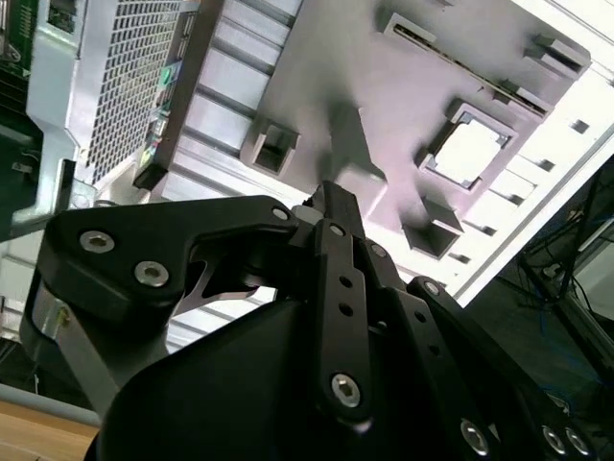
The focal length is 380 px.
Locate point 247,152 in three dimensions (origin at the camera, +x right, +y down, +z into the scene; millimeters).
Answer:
(-52, -67, 342)

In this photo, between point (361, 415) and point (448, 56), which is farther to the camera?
point (448, 56)

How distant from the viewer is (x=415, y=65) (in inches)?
11.71

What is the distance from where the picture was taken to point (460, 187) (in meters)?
0.336

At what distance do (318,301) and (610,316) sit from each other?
1696 mm

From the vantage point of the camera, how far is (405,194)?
1.170ft

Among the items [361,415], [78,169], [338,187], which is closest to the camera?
[361,415]

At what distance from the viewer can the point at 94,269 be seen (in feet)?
0.229

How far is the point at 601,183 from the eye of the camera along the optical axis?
117.9 centimetres

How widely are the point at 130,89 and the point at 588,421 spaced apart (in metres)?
2.548

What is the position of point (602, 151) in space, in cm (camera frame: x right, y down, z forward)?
(26.2, -6.7, 33.2)

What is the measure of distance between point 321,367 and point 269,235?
51 millimetres

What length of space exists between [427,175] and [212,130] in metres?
0.197

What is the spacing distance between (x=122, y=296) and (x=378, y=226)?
326mm

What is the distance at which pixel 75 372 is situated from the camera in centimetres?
7.5

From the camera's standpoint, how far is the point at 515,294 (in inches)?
58.44

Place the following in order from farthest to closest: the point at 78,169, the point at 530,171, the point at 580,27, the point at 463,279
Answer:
1. the point at 463,279
2. the point at 530,171
3. the point at 580,27
4. the point at 78,169

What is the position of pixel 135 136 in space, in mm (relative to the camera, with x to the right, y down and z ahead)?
(-119, -63, 264)

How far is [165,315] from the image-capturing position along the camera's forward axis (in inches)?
2.93

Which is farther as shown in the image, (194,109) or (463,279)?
(463,279)

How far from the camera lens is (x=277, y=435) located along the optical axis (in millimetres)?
60

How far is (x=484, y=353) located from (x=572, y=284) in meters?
1.427

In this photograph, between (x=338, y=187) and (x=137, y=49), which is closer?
(x=338, y=187)
